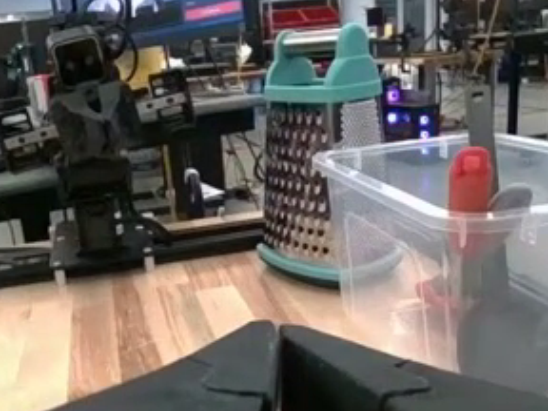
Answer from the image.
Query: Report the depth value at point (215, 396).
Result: 61 millimeters
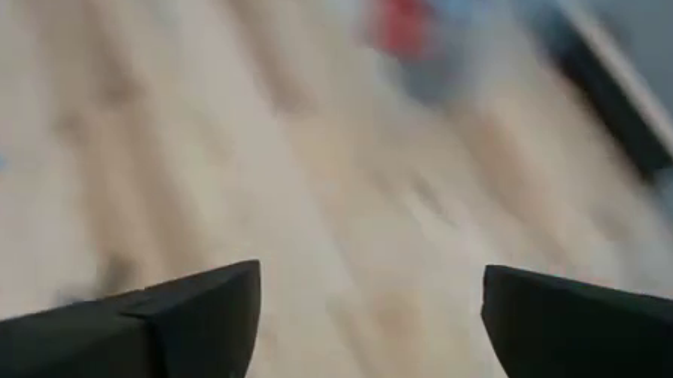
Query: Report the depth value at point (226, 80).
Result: 422 millimeters
